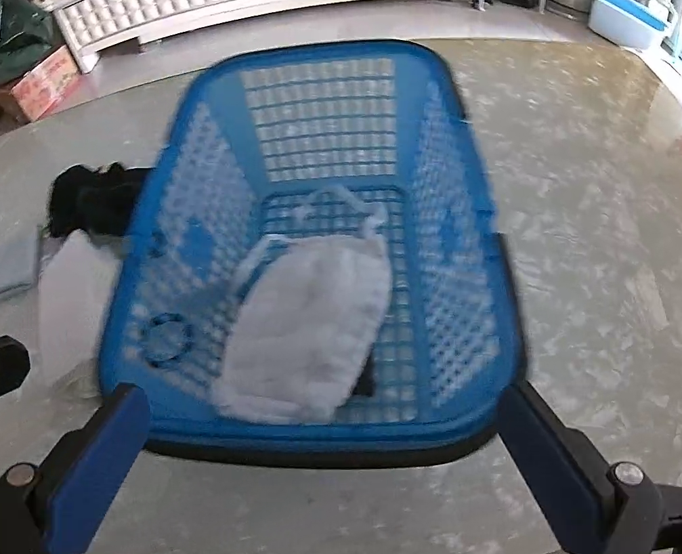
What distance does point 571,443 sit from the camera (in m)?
0.076

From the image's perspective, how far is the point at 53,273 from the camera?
336mm

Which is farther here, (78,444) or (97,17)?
(97,17)

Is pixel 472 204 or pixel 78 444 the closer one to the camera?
pixel 78 444

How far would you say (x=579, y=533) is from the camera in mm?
62

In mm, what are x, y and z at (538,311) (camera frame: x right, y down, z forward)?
(160, 29, 309)

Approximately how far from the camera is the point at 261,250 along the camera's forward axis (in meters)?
0.344

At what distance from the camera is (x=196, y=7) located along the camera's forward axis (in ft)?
4.307

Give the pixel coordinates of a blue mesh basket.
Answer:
[336,110]

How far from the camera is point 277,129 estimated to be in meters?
0.333

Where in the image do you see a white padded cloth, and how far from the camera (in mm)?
(315, 326), 292 mm

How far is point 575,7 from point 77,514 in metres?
2.109

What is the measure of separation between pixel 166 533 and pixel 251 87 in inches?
14.01

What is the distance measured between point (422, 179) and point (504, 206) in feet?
0.307

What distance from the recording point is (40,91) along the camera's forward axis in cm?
119.4

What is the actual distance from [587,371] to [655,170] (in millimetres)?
292

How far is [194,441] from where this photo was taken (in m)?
0.175

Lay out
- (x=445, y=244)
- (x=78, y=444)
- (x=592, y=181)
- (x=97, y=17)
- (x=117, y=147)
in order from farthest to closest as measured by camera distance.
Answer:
(x=97, y=17) → (x=117, y=147) → (x=592, y=181) → (x=445, y=244) → (x=78, y=444)

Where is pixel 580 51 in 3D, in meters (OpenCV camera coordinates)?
(0.391, -0.357, 0.513)
